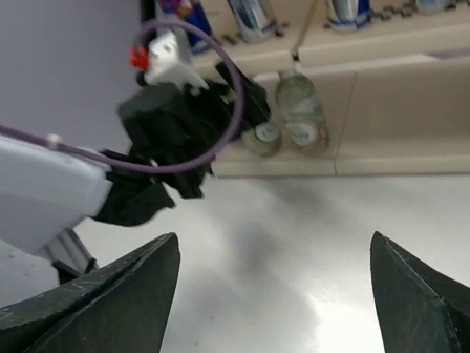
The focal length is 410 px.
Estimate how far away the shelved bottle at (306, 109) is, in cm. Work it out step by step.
Actual span ~ 6.2 cm
Edge pixels: (282, 118), (321, 105)
Span in pixels = sqrt((321 - 282)**2 + (118 - 105)**2) = 41 px
Depth = focal length * actual span / span in pixels = 410 * 6.2 / 41 = 62.0 cm
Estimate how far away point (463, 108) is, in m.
0.634
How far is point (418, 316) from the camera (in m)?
0.093
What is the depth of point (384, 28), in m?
0.478
